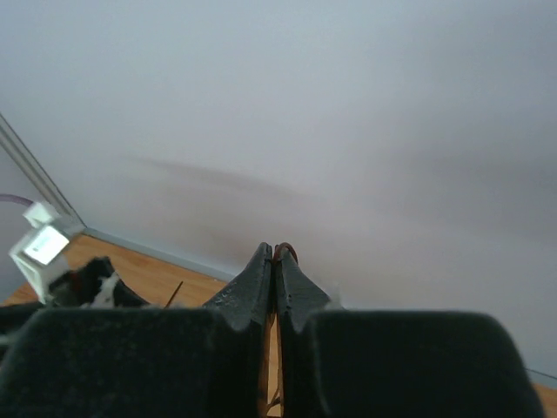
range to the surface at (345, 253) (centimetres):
55
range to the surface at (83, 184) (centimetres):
80
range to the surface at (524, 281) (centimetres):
43
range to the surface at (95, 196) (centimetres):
82
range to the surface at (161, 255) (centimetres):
84
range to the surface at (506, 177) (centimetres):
35
